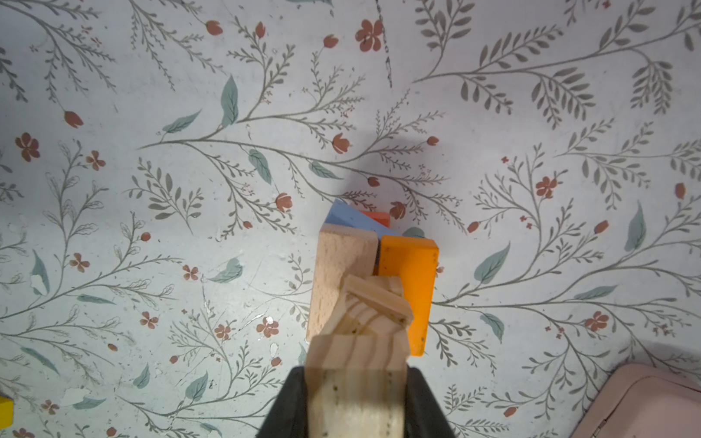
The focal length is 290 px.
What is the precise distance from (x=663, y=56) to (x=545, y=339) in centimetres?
18.4

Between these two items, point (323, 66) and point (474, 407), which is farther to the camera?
point (474, 407)

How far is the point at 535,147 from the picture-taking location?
181mm

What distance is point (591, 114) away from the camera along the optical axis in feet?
0.572

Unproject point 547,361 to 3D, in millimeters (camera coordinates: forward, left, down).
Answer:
(219, -152, 103)

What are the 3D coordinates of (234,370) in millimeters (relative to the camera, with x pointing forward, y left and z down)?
(237, 94, 115)

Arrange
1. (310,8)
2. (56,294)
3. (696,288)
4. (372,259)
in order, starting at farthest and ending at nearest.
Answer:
(56,294)
(696,288)
(310,8)
(372,259)

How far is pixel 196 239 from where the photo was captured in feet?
0.689

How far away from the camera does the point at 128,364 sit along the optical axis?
24.2 centimetres

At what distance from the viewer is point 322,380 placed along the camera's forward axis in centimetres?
8.4

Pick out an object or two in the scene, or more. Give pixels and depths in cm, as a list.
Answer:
- flat pink slab (646,434): 19.4 cm
- plain wood block (355,406): 8.4 cm

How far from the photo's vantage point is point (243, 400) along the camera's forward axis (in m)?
0.244

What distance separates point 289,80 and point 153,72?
3.35 inches

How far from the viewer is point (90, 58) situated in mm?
183

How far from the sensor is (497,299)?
0.685 feet

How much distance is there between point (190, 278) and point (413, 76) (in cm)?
20.3

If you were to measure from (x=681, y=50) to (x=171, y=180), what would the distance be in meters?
0.322

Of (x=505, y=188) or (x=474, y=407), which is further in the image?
(x=474, y=407)
